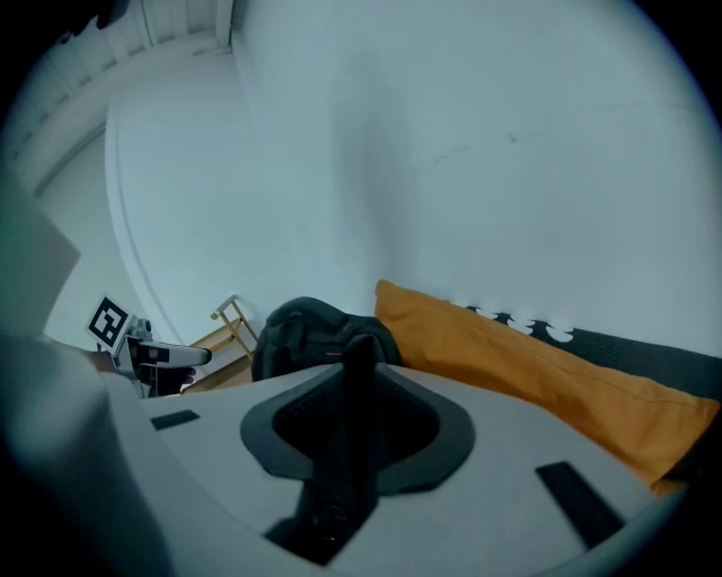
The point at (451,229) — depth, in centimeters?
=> Around 27.8 centimeters.
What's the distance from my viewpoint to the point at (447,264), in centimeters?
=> Around 32.0 centimeters.
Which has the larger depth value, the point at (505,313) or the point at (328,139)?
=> The point at (328,139).
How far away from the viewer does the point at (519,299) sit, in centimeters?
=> Around 22.3 centimeters.
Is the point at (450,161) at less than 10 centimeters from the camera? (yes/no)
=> No.
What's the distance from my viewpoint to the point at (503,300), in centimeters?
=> Around 24.8 centimeters.
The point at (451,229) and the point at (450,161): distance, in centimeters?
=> Around 11.5 centimeters.
